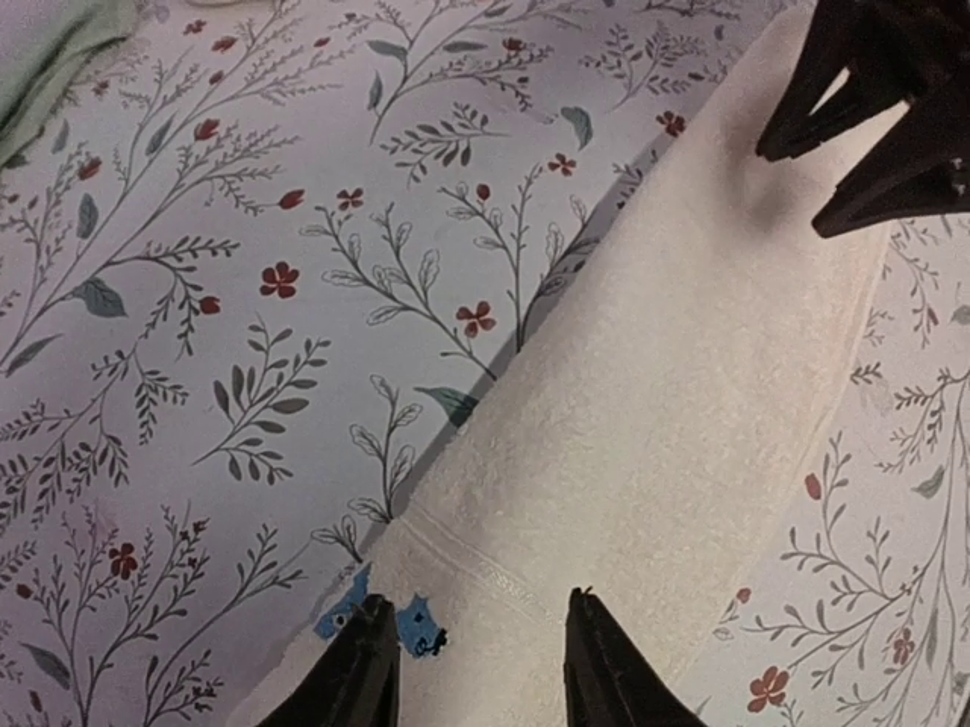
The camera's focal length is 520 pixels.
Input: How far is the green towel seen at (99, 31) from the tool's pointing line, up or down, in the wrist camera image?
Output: 0.184 m up
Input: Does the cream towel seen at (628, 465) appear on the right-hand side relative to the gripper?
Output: Yes
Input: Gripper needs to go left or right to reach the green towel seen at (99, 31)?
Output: Left
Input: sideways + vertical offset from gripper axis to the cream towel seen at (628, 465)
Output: 0.051 m right, then 0.022 m down
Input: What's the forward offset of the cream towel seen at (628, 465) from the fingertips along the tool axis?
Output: 0.077 m
